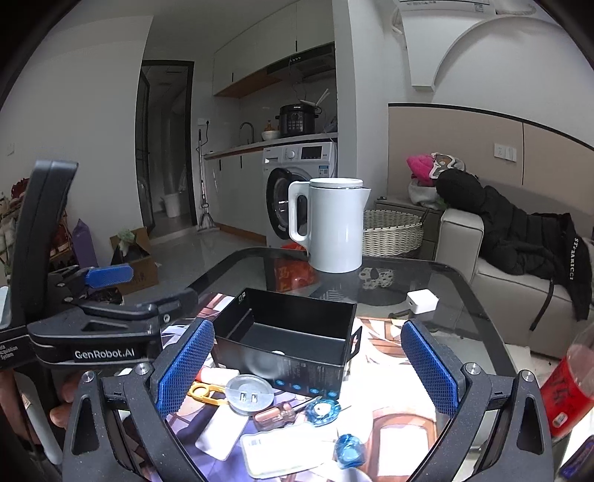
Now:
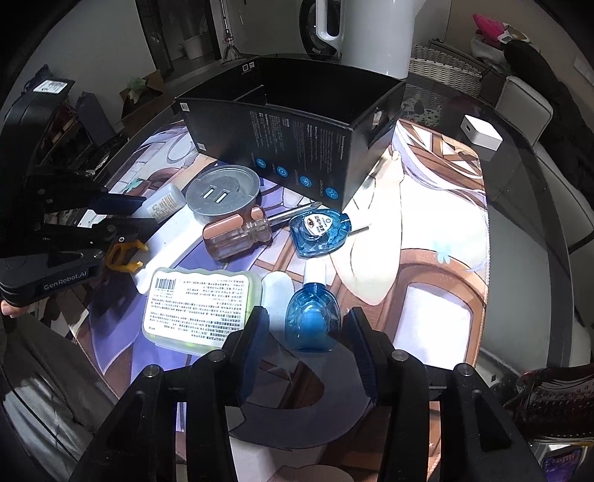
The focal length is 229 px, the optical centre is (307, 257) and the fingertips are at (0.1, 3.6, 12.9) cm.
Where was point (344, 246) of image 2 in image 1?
[338, 417]
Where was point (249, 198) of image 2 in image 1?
[271, 398]
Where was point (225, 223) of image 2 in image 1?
[269, 414]
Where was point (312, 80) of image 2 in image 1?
[293, 309]
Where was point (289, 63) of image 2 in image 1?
[272, 295]
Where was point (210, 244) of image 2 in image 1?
[260, 424]
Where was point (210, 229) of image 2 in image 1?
[260, 417]
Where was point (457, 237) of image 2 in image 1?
[405, 392]
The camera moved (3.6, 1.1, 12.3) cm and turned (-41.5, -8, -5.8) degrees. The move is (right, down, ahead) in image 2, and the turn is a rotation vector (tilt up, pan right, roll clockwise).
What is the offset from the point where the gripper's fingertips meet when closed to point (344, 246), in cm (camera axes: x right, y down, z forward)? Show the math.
Match in image 1: (338, 417)
Lens distortion: too large to triangulate
Estimated depth ≈ 15.5 cm
Right of the camera = (x - centre x) × depth / focal length = (344 - 307) × 15.5 / 229 = 2.5 cm
Down from the camera = (y - centre y) × depth / focal length = (246 - 257) × 15.5 / 229 = -0.7 cm
From the fingertips = (right, down, depth) - fingertips = (2.5, -0.7, 15.5) - (0.1, 3.6, 12.9) = (2.4, -4.3, 2.6) cm
Would closing now pinch that exact spot? no
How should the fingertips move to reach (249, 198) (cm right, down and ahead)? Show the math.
Match in image 1: (271, 398)
Lens distortion: too large to triangulate
Estimated depth ≈ 15.2 cm
Right of the camera ≈ -4.1 cm
Down from the camera ≈ -4.1 cm
From the fingertips = (right, down, depth) - fingertips = (-4.1, -4.1, 15.2) - (0.1, 3.6, 12.9) = (-4.2, -7.7, 2.3) cm
Would closing now pinch that exact spot? no
